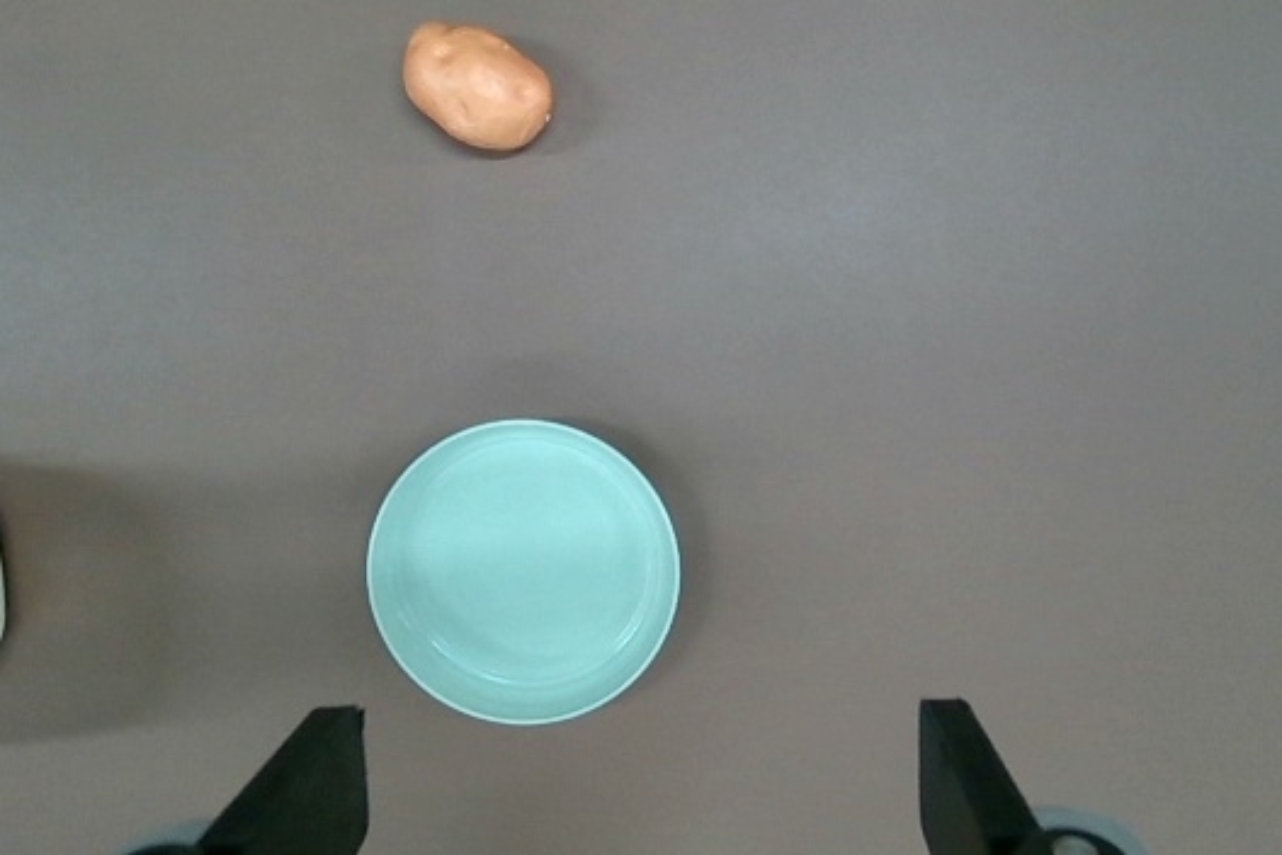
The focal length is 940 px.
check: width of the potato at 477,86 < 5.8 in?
Yes
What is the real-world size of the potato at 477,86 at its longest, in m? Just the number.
0.091
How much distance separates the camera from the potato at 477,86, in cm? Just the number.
54.5
